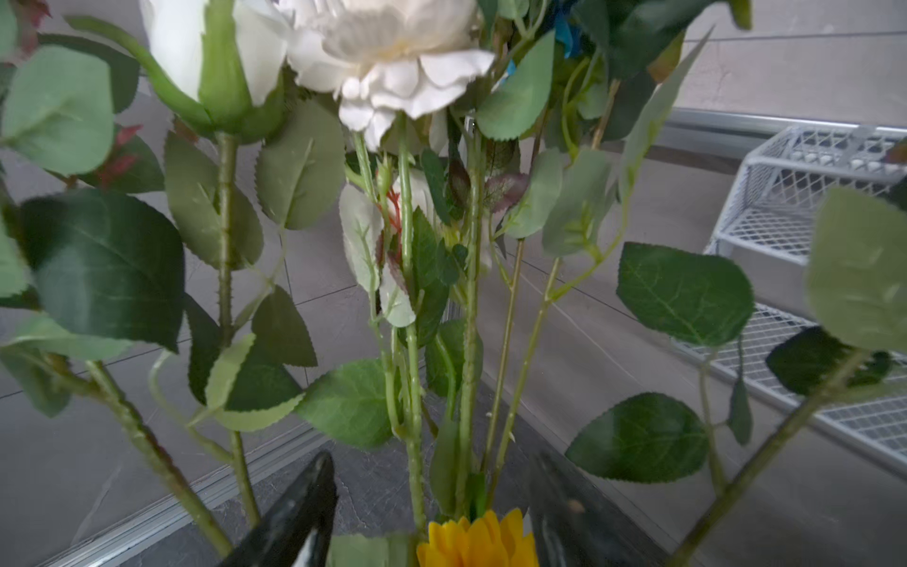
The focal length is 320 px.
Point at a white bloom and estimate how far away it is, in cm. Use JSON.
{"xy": [387, 54], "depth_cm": 10.1}
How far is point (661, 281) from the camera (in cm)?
14.8
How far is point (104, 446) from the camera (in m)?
0.368
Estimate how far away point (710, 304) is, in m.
0.129
